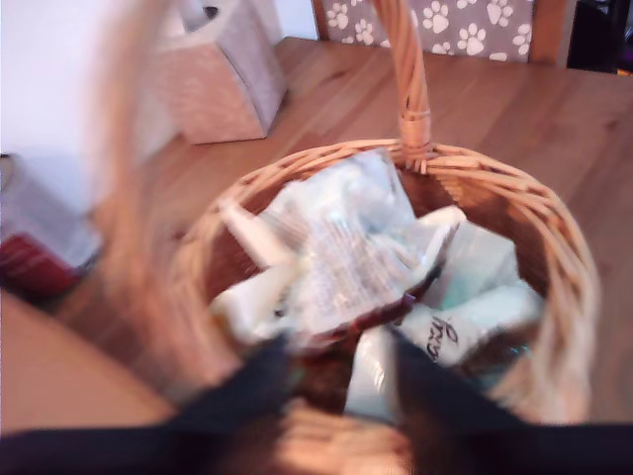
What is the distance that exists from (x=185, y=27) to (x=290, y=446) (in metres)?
0.432

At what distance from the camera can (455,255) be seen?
0.684ft

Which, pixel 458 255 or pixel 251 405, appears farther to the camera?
pixel 458 255

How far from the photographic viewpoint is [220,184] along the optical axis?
491 mm

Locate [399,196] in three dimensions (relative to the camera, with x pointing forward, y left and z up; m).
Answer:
(0.219, -0.037, 0.023)

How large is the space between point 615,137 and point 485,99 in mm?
122

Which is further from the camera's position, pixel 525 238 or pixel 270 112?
pixel 270 112

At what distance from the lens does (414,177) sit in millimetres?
249

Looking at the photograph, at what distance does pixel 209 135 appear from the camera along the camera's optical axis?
0.537 meters

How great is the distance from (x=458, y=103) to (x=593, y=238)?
198 millimetres

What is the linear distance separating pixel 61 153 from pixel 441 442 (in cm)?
53.4

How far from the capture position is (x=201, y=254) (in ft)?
0.848

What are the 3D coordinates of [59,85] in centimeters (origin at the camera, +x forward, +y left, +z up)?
(47.0, 27.6, 16.5)

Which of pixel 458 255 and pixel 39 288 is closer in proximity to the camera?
pixel 458 255

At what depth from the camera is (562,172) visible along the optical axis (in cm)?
35.7

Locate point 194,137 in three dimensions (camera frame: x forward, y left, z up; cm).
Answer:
(54.7, 15.7, 12.9)

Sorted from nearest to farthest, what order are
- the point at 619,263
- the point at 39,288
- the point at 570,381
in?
the point at 570,381 → the point at 619,263 → the point at 39,288

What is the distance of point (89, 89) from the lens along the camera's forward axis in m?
0.494

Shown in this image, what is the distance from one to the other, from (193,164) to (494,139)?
333 mm

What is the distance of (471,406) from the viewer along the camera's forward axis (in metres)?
0.085

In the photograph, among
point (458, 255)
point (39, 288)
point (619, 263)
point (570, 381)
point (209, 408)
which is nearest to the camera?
point (209, 408)

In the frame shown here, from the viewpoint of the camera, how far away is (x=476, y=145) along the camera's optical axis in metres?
0.405

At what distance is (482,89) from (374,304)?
1.141 ft
